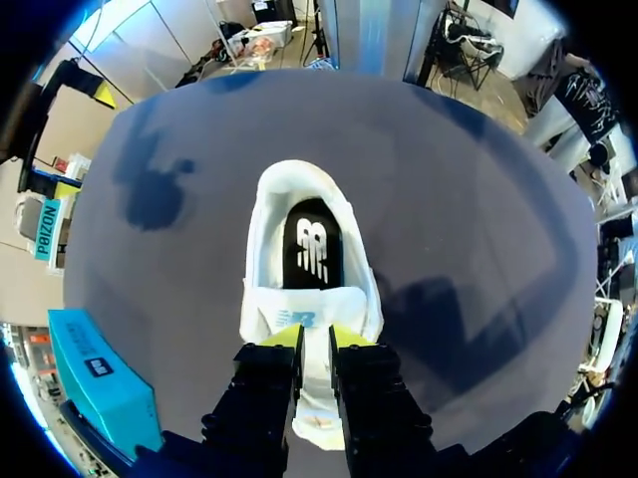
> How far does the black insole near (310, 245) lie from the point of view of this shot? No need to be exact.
around 0.19 m
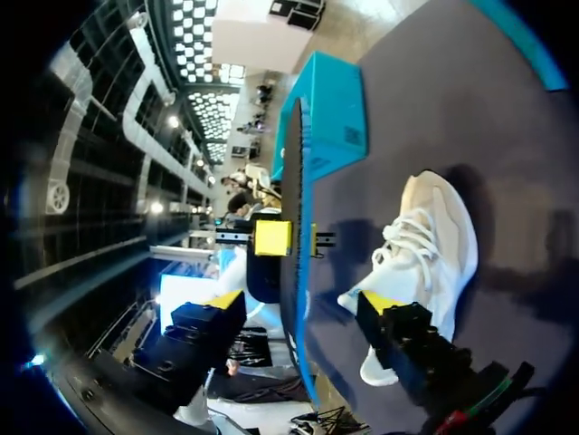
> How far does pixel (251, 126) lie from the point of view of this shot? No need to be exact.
around 6.27 m
